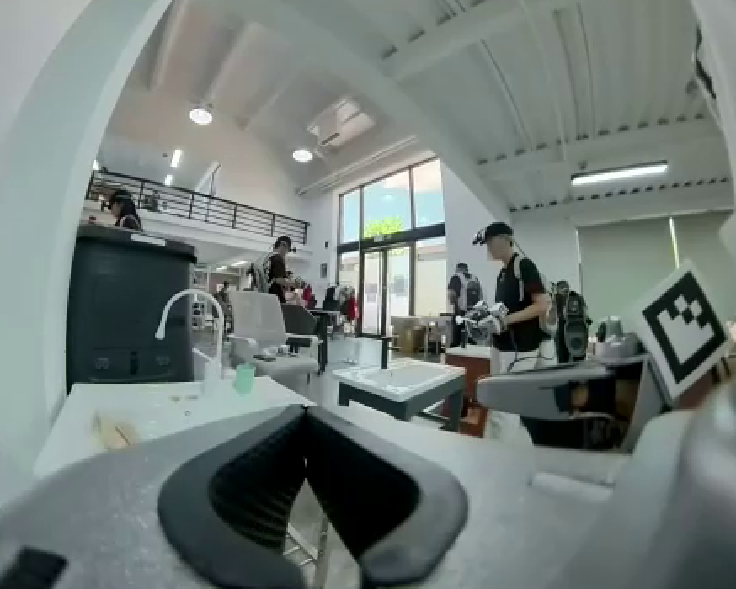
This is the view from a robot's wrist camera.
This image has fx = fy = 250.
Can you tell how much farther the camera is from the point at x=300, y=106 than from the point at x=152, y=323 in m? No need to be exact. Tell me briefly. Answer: 3.9 m.
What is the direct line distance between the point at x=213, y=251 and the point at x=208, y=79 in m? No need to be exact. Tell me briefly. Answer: Straight line: 4.0 m.
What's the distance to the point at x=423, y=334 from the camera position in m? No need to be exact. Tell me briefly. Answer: Looks like 5.0 m.
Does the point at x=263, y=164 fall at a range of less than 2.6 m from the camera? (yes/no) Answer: no
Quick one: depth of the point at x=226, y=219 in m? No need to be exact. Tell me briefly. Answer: Somewhere near 5.6 m.
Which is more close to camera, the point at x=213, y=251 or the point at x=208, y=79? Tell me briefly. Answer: Looks like the point at x=208, y=79.
